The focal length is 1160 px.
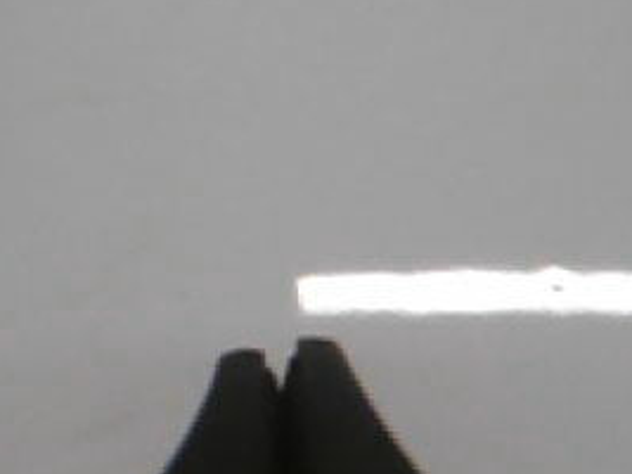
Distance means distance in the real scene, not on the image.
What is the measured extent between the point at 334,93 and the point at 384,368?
2.44 inches

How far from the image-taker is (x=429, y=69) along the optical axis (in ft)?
0.85

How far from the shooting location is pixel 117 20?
267 mm

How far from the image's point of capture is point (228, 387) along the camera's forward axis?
10.5cm

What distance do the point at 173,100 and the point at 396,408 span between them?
0.09 m

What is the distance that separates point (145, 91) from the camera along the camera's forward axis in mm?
266

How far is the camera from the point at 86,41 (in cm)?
26.8

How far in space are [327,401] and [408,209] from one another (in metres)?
0.16

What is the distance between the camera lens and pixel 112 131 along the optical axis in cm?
26.6

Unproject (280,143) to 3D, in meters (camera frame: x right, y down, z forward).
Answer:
(-0.008, -0.021, 0.262)

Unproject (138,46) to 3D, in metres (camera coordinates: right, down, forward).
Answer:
(-0.041, -0.044, 0.267)

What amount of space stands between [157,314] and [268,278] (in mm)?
26

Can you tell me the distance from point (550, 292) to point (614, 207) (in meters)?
0.02

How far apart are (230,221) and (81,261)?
0.116ft

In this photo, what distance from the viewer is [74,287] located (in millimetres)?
265

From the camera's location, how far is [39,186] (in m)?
0.27

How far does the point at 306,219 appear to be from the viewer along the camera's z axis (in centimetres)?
26.1

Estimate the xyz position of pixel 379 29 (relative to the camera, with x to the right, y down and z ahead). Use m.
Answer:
(0.015, -0.047, 0.261)
